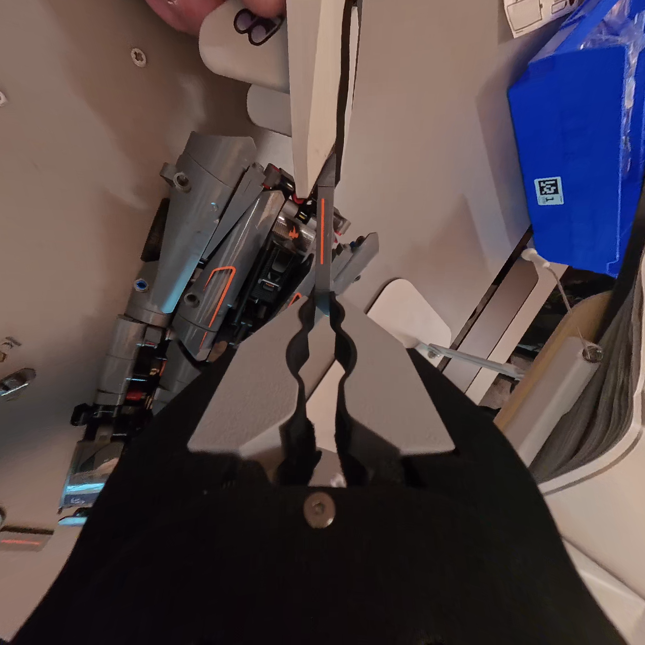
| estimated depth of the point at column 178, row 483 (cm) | 6 |
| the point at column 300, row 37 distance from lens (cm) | 10 |
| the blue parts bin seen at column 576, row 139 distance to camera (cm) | 30 |
